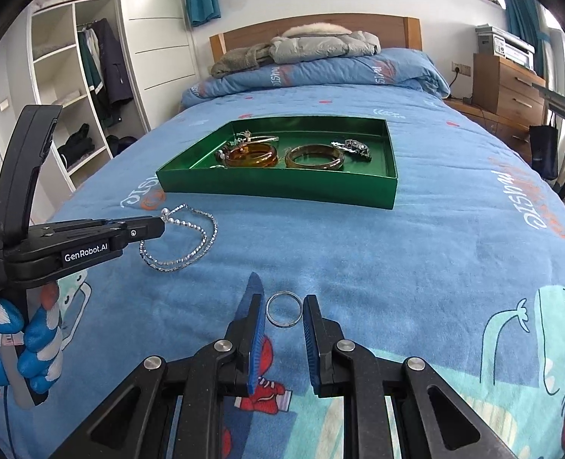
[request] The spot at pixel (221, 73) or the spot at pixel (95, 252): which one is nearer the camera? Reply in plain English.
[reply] Looks like the spot at pixel (95, 252).
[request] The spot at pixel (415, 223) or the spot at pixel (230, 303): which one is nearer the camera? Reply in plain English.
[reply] Looks like the spot at pixel (230, 303).
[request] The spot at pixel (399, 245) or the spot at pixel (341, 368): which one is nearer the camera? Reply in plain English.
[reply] Looks like the spot at pixel (341, 368).
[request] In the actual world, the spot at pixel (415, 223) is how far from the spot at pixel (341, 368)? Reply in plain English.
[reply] Roughly 16.8 centimeters.
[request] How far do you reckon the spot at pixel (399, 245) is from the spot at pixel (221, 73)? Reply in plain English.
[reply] The distance is about 142.8 centimeters.
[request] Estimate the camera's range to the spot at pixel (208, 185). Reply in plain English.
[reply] The spot at pixel (208, 185) sits about 26.9 centimeters away.
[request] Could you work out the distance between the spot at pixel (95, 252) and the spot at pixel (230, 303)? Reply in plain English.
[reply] 9.8 centimeters or so.
